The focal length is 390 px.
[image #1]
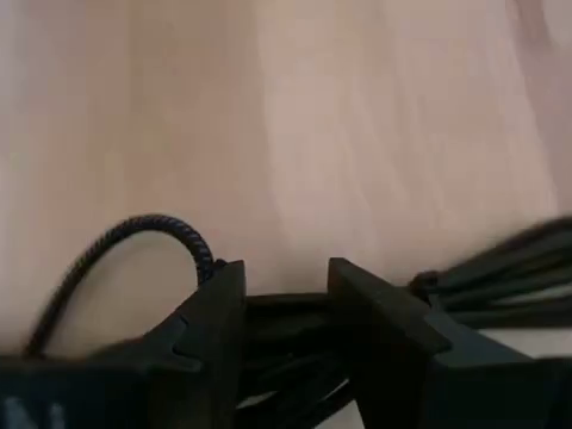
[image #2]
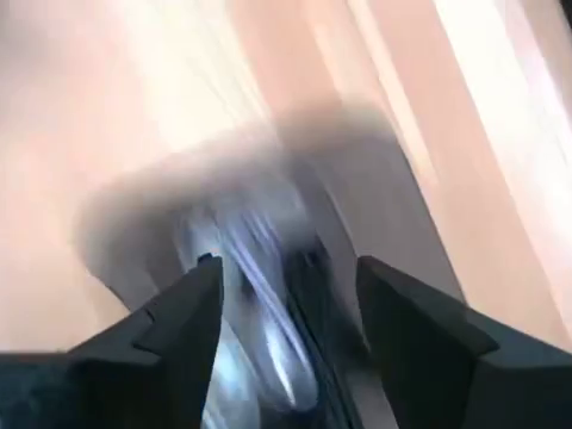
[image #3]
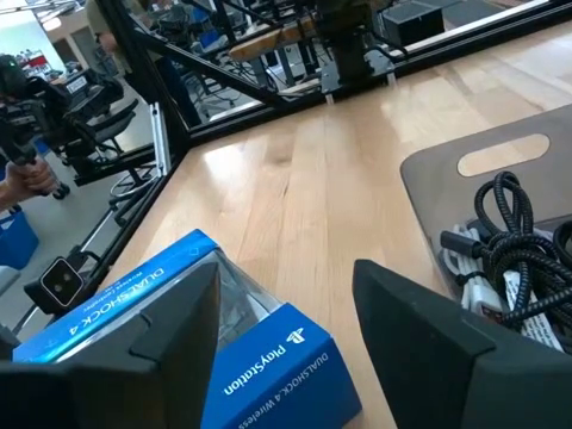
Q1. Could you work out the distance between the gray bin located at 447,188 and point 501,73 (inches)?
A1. 11 inches

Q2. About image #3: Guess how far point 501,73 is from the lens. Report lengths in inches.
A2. 21 inches

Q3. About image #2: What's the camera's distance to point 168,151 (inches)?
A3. 9 inches

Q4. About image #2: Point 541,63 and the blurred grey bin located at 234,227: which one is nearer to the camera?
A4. the blurred grey bin located at 234,227

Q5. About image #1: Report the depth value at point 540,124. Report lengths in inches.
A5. 5 inches

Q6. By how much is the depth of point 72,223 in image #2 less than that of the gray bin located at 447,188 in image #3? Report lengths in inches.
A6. 6 inches

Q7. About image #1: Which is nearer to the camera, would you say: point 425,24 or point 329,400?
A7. point 329,400

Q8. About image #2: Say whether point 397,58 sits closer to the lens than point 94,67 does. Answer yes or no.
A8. no

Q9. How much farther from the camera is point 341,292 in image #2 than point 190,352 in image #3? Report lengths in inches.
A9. 7 inches

